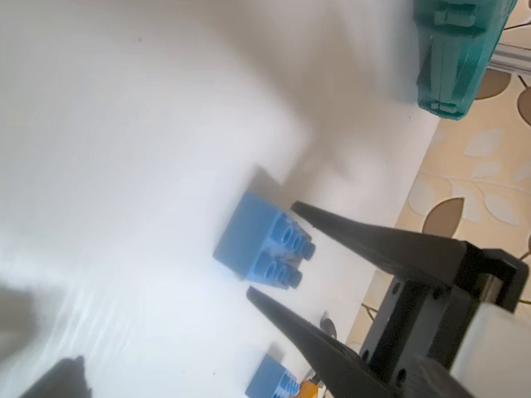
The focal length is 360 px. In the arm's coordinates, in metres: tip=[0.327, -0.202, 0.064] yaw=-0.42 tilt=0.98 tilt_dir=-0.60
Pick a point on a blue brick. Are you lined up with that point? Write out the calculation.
Blue brick: at (266, 244)
Spot straight below the gripper: (122, 285)
Error right in the image ≈ 0.055 m
Error up in the image ≈ -0.017 m, after correcting for the viewing angle (in raw pixels, the point is above the landing spot)
Image right, in the arm's axes = (cos(yaw), sin(yaw)) = (cos(-0.42), sin(-0.42)) = (0.913, -0.408)
Image up, in the arm's axes = (-sin(yaw), cos(yaw)) = (0.408, 0.913)
Move = error right × image right + error up × image up = 0.055 × (0.913, -0.408) + (-0.017) × (0.408, 0.913) = (0.043, -0.038) m
Goal = tip + move = (0.327, -0.202) + (0.043, -0.038) = (0.370, -0.240) m
Length of the move = √(0.043² + (-0.038)²) = 0.057 m
Lined up (within 0.02 m)? 0.057 ≥ 0.02, so no
